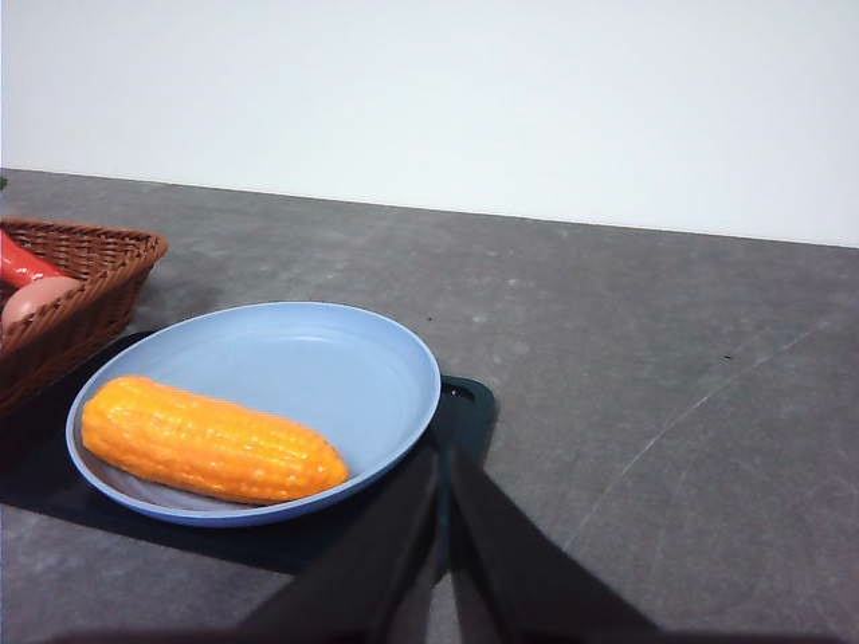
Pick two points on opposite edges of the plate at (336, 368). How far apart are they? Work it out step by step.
Real size ≈ 18.9 cm
Opposite edges: (73, 460), (438, 368)
Size in pixels = sqrt((438 - 73)^2 + (460 - 368)^2) = 376 px
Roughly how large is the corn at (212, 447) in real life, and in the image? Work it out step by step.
Real size ≈ 13.0 cm
Opposite edges: (83, 409), (337, 484)
Size in pixels = sqrt((337 - 83)^2 + (484 - 409)^2) = 265 px
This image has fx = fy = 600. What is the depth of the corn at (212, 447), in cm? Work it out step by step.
Distance = focal length * real size / size in pixels = 600 * 13.0 / 265 = 29.4 cm
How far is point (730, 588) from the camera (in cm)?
26.8
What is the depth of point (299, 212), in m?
0.733
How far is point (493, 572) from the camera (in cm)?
7.6
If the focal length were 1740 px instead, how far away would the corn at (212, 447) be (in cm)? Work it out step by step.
Distance = focal length * real size / size in pixels = 1740 * 13.0 / 265 = 85.4 cm
